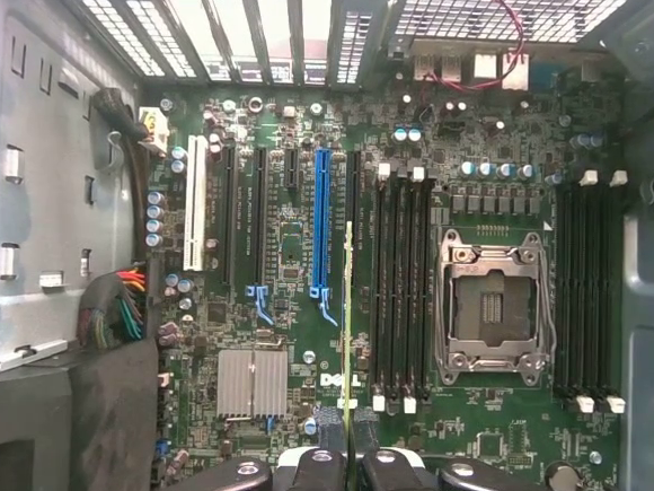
Q: Looking at this photo, what's the depth of the point at column 412, row 75? A rough figure will do.
A: 0.30 m.
Q: Looking at this photo, what's the depth of the point at column 282, row 340? A rough figure will do.
A: 0.29 m.
Q: Looking at this photo, what's the depth of the point at column 483, row 221? A rough figure will do.
A: 0.30 m.
